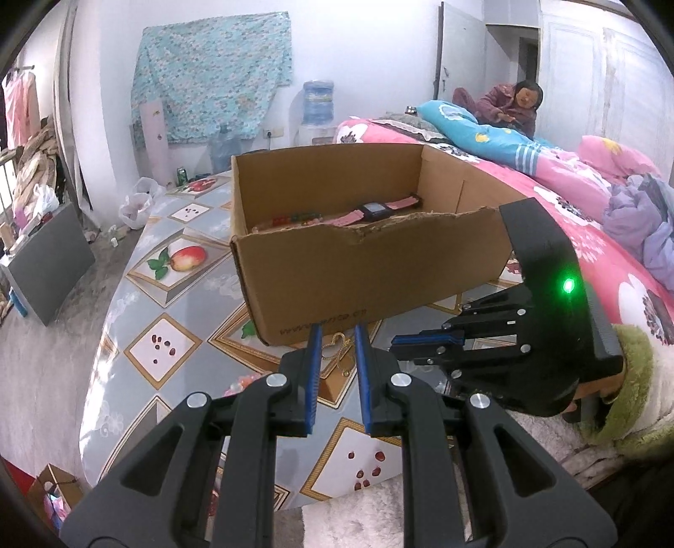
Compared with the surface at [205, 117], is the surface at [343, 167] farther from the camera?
No.

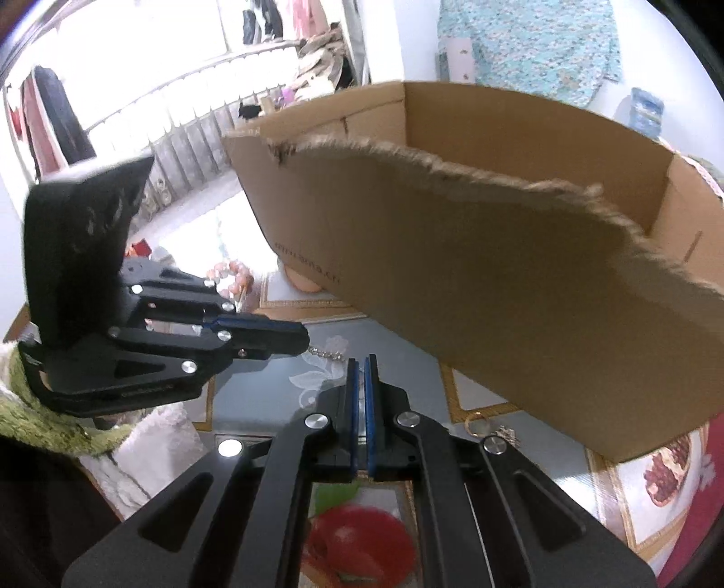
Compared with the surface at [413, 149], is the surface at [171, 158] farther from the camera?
Yes.

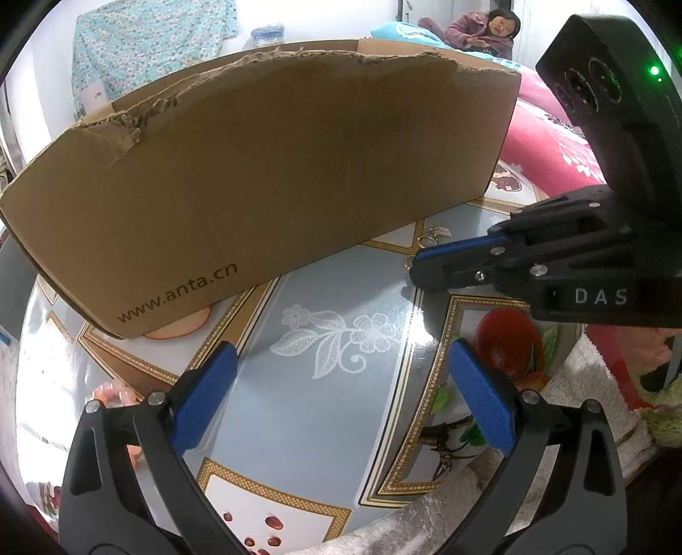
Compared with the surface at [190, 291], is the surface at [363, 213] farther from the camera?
Yes.

